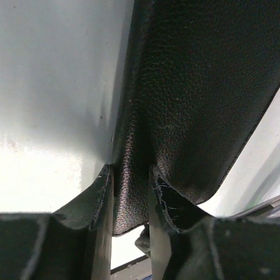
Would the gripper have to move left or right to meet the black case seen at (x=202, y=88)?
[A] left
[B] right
[B] right
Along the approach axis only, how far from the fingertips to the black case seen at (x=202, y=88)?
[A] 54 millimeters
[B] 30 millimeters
[B] 30 millimeters
